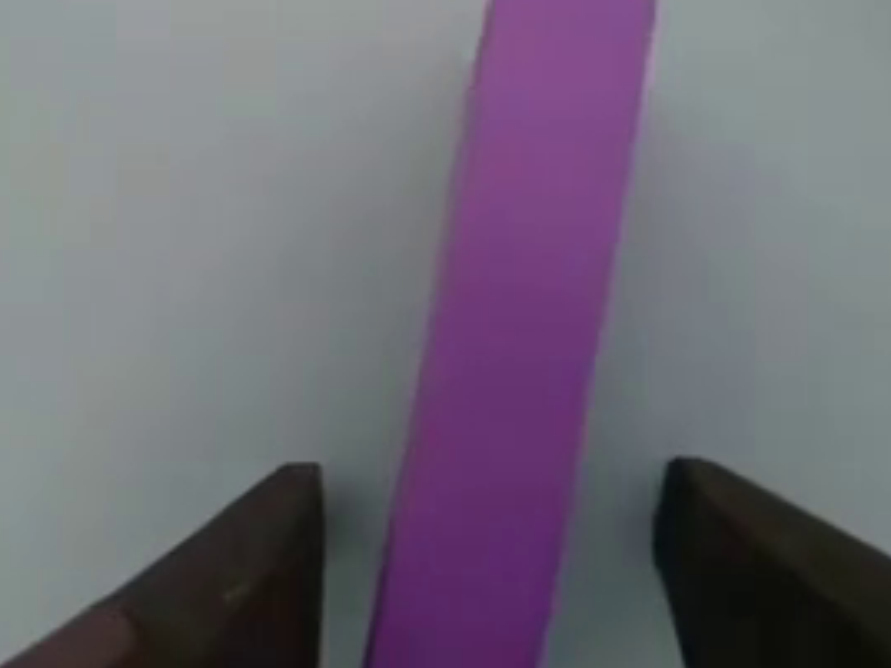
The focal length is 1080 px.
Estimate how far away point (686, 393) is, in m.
0.098
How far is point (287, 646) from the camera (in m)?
0.083
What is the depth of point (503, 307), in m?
0.071
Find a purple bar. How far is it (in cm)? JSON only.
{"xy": [523, 347], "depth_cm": 7.0}
